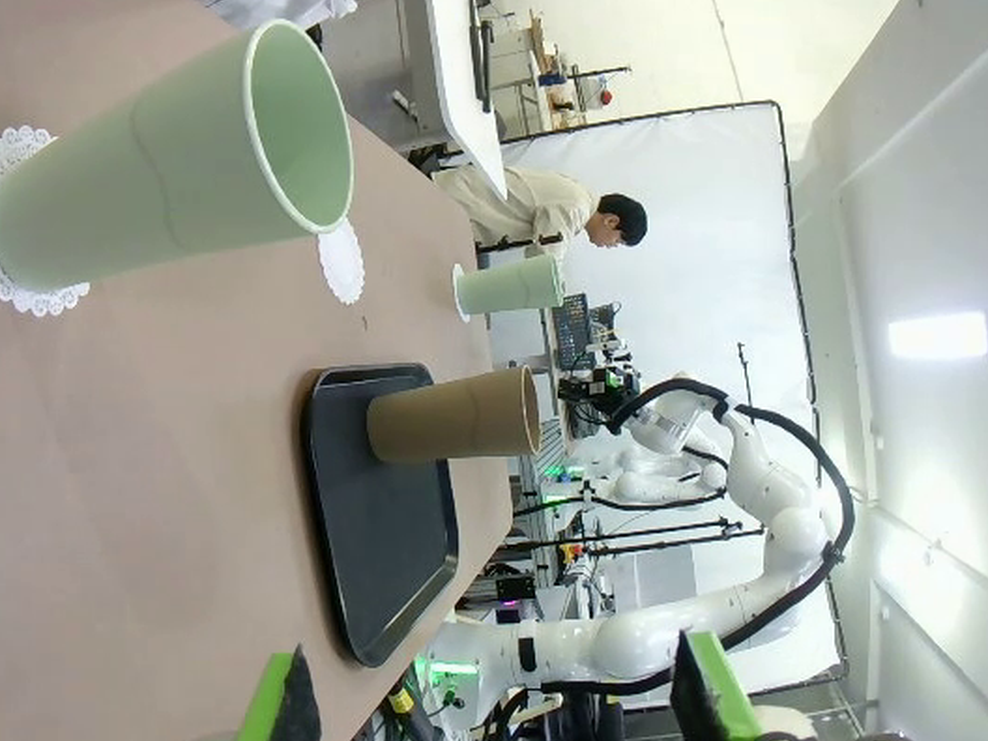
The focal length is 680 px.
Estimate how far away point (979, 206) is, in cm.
226.5
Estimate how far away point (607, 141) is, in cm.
339.9
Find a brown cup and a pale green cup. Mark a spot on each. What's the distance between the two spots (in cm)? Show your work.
Brown cup: pixel (483, 414), depth ≈ 60.2 cm
Pale green cup: pixel (229, 152), depth ≈ 19.7 cm
Gap across the image ≈ 10.7 cm
Depth gap = 60.2 - 19.7 = 40.5 cm
Distance = sqrt(gap across the image^2 + depth gap^2) = sqrt(10.7^2 + 40.5^2) = 41.9 cm
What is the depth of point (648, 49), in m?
3.699
